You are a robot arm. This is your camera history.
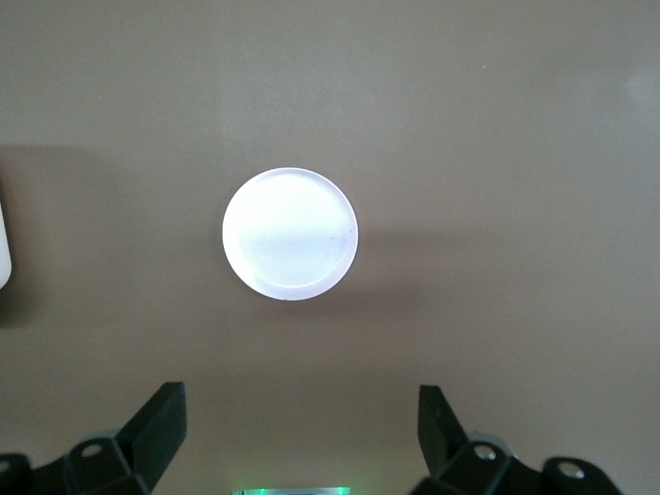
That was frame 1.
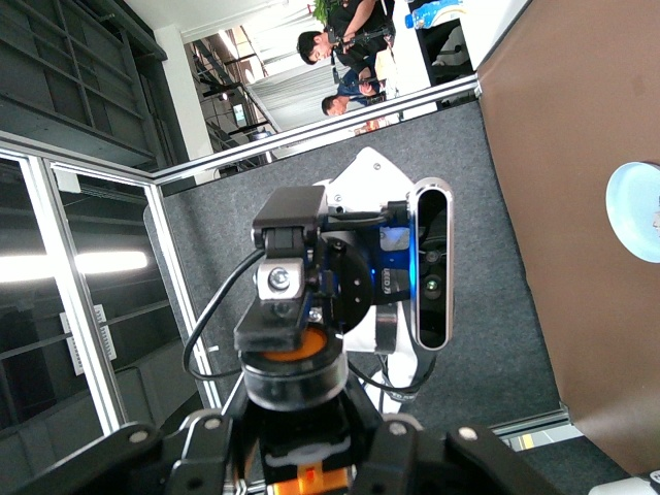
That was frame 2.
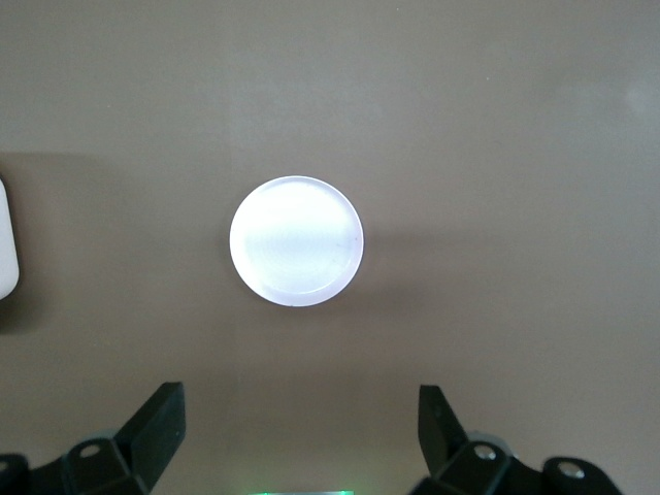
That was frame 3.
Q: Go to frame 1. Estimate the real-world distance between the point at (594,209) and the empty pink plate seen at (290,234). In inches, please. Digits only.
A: 17
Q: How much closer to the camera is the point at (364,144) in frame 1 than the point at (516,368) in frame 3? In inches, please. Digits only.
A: 3
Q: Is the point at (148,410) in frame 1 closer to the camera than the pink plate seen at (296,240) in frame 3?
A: Yes
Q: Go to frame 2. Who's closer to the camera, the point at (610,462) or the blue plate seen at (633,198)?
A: blue plate seen at (633,198)
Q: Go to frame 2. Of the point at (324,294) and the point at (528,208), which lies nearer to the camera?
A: point at (324,294)
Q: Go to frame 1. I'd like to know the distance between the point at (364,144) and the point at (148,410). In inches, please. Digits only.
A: 18
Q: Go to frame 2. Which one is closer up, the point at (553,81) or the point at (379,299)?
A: point at (379,299)
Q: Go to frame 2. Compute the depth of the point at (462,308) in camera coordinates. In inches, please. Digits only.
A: 55
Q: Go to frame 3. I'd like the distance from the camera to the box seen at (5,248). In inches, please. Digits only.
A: 21
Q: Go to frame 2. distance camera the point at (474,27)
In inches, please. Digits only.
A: 48
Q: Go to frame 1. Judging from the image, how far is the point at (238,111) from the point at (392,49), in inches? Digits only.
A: 9
